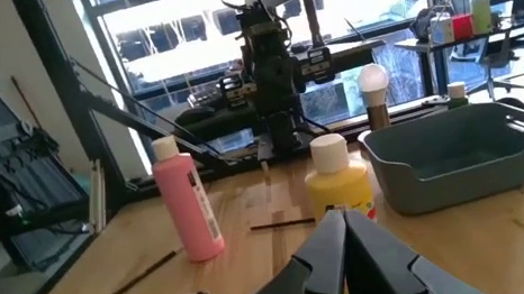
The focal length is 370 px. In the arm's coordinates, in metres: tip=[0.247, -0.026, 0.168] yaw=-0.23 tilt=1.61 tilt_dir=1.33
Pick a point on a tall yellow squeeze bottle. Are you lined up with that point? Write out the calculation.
Tall yellow squeeze bottle: pixel (337, 181)
Spot straight below the gripper: below the image
Error right in the image ≈ -0.007 m
Error up in the image ≈ 0.152 m
Image right, in the arm's axes = (cos(yaw), sin(yaw)) = (cos(-0.23), sin(-0.23)) = (0.974, -0.228)
Image up, in the arm's axes = (-sin(yaw), cos(yaw)) = (0.228, 0.974)
Move = error right × image right + error up × image up = -0.007 × (0.974, -0.228) + 0.152 × (0.228, 0.974) = (0.028, 0.150) m
Target = tip + move = (0.247, -0.026) + (0.028, 0.150) = (0.275, 0.124) m
Distance to move = √(0.028² + 0.150²) = 0.153 m
Lined up (within 0.02 m)? 0.153 ≥ 0.02, so no
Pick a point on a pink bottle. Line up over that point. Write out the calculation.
Pink bottle: pixel (178, 181)
Spot straight below the gripper: below the image
Error right in the image ≈ -0.197 m
Error up in the image ≈ 0.308 m
Image right, in the arm's axes = (cos(yaw), sin(yaw)) = (cos(-0.23), sin(-0.23)) = (0.974, -0.228)
Image up, in the arm's axes = (-sin(yaw), cos(yaw)) = (0.228, 0.974)
Move = error right × image right + error up × image up = -0.197 × (0.974, -0.228) + 0.308 × (0.228, 0.974) = (-0.122, 0.345) m
Target = tip + move = (0.247, -0.026) + (-0.122, 0.345) = (0.125, 0.319) m
Distance to move = √((-0.122)² + 0.345²) = 0.366 m
Lined up already (within 0.02 m)? 0.366 ≥ 0.02, so no
